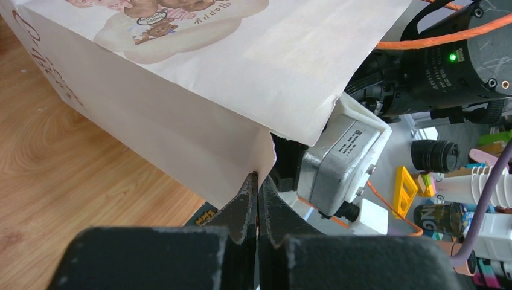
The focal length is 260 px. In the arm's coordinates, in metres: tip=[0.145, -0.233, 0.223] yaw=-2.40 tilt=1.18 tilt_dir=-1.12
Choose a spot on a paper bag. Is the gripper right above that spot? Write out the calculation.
Paper bag: at (200, 90)
Where the gripper would land: (157, 188)
Gap right in the image ≈ -0.044 m, after correcting for the viewing angle (in raw pixels, the point is right of the landing spot)
Gap up in the image ≈ 0.036 m
Image right, in the arm's axes = (cos(yaw), sin(yaw)) = (cos(-2.40), sin(-2.40)) = (-0.737, -0.675)
Image up, in the arm's axes = (-sin(yaw), cos(yaw)) = (0.675, -0.737)
Move = gap right × image right + gap up × image up = -0.044 × (-0.737, -0.675) + 0.036 × (0.675, -0.737) = (0.057, 0.003) m
New position = tip + move = (0.145, -0.233) + (0.057, 0.003) = (0.202, -0.230) m
Distance to move = √(0.057² + 0.003²) = 0.057 m
Lined up (within 0.02 m)? 0.057 ≥ 0.02, so no
